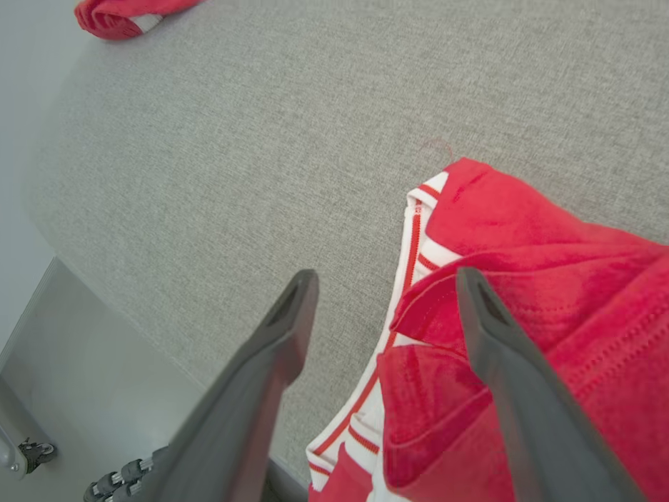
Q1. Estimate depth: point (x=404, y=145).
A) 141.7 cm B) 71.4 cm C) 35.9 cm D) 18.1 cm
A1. D

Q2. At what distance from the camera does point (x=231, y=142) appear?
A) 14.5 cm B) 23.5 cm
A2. B

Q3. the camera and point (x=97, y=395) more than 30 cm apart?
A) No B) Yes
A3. B

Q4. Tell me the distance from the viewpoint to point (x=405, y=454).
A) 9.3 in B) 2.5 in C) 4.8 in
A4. C

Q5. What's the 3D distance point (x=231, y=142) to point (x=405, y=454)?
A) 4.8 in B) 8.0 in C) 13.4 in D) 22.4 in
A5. B

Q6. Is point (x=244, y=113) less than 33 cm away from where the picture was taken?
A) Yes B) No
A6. A

